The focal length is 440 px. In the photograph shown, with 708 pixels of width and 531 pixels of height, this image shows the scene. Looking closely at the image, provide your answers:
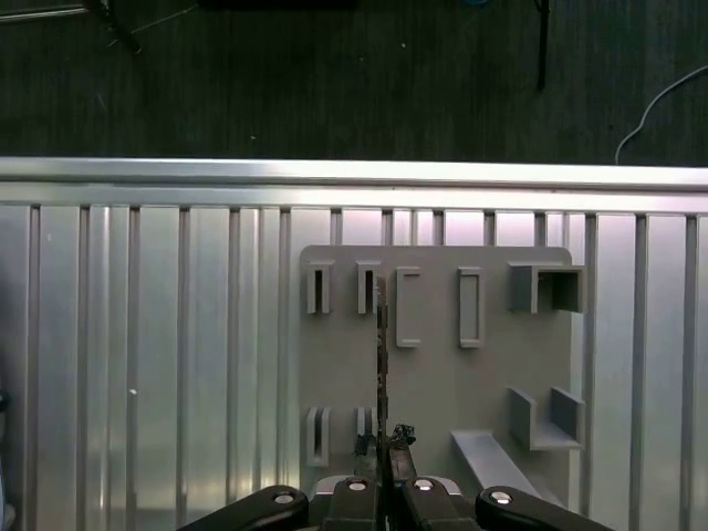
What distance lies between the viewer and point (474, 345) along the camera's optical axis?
0.322 metres

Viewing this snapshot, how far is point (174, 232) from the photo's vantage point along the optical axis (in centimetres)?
34.0

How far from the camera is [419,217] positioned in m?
0.340

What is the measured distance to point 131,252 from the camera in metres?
0.343

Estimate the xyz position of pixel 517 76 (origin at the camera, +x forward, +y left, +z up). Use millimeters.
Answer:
(1152, -436, 516)

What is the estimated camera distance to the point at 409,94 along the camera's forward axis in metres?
1.148

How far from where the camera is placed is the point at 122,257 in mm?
341

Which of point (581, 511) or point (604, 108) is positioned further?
point (604, 108)

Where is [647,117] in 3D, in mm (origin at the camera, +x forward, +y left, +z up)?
(1161, -791, 412)

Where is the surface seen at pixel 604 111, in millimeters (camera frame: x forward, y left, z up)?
(1158, -673, 428)

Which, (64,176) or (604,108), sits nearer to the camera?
(64,176)

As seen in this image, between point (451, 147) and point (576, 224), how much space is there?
0.862 m

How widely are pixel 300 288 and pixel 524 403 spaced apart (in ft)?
0.595

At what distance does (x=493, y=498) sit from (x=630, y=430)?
30.3 centimetres

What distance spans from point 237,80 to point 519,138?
0.760 meters

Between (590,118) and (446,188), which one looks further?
(590,118)

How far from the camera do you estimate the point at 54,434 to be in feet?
1.118

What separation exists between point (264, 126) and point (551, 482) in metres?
1.053

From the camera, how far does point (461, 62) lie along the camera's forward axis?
1150 mm

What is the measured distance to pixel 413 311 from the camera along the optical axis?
1.066ft

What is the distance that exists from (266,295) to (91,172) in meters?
0.168
